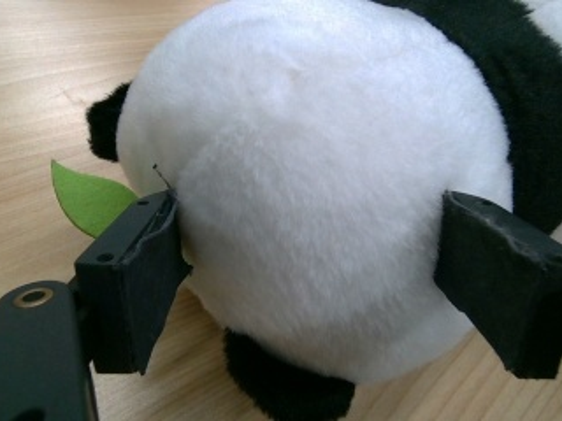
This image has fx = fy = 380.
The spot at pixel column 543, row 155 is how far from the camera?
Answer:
around 126 millimeters
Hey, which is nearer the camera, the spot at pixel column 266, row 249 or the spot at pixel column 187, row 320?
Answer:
the spot at pixel column 266, row 249
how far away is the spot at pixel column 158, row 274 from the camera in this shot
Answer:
around 82 millimeters
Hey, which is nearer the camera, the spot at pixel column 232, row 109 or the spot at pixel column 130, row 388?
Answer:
the spot at pixel column 232, row 109
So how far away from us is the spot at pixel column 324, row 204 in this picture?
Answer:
around 95 millimeters
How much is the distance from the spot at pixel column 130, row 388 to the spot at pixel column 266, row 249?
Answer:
around 81 millimeters
